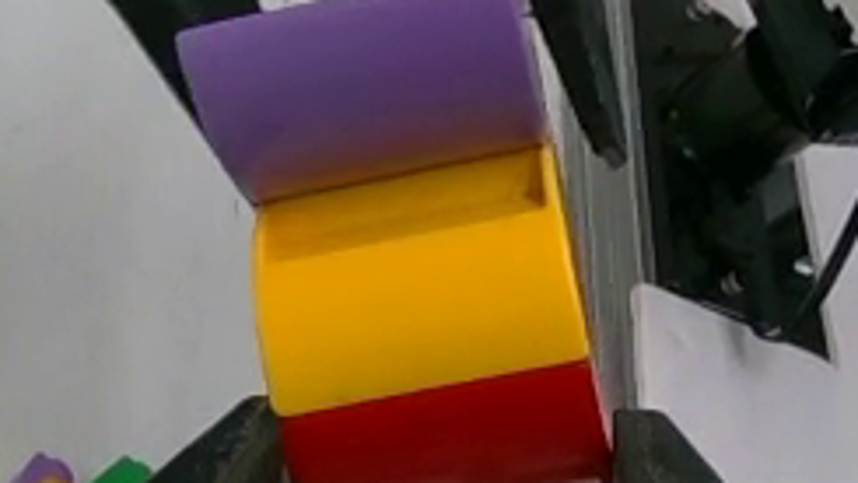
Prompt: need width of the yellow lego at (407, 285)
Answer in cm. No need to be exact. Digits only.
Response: 2

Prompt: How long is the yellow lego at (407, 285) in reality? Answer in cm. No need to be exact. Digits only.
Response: 3

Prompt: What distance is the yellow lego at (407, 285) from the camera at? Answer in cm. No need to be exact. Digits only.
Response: 13

